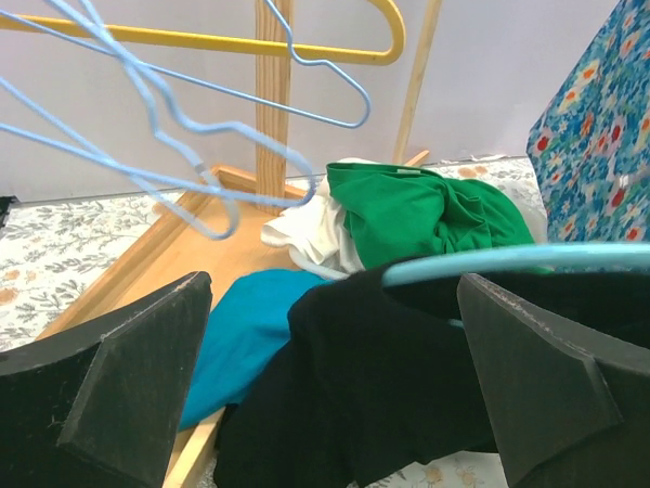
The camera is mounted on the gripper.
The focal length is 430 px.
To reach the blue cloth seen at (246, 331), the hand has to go left.
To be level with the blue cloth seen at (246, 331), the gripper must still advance 11.5 cm.
